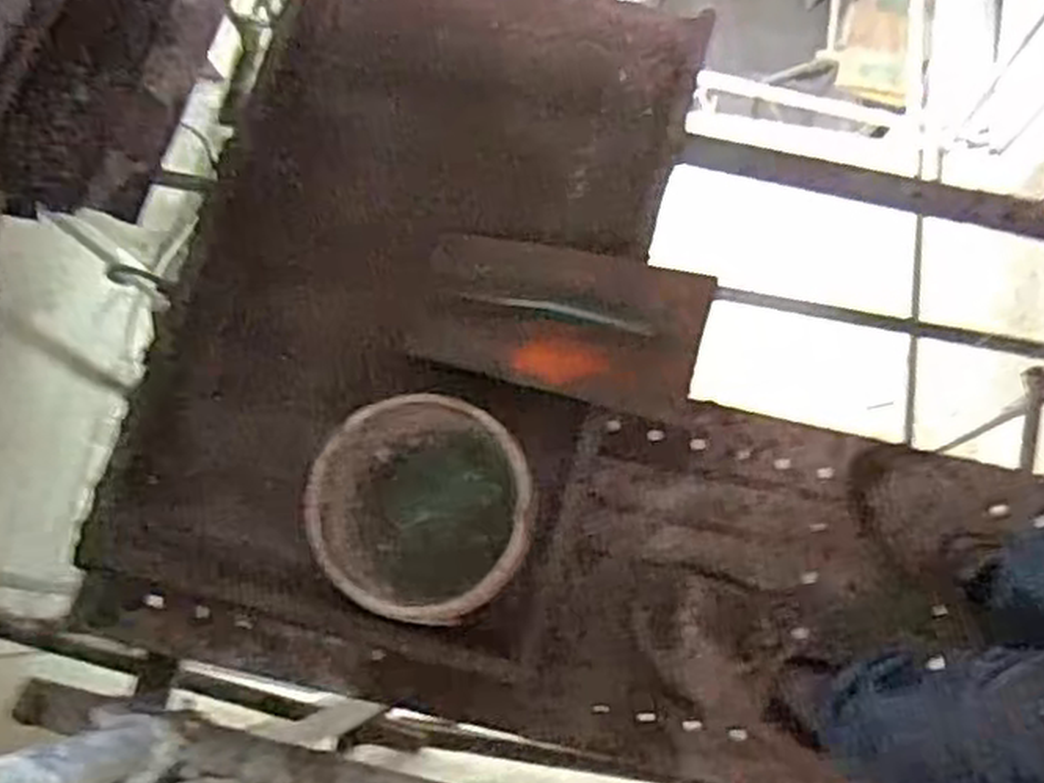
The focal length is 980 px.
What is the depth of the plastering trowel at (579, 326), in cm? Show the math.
Opposite edges: (424, 283), (699, 352)
True size ≈ 30.8 cm
Size in the image = √((699 - 424)² + (352 - 283)²) = 284 px
Distance from the camera = focal length × true size / size in the image = 980 × 30.8 / 284 = 106.3 cm
